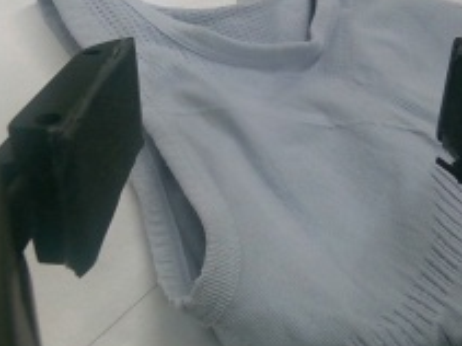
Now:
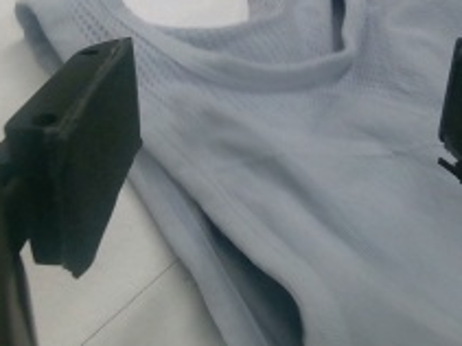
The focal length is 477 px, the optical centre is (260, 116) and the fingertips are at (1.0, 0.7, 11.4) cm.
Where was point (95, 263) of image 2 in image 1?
[97, 263]
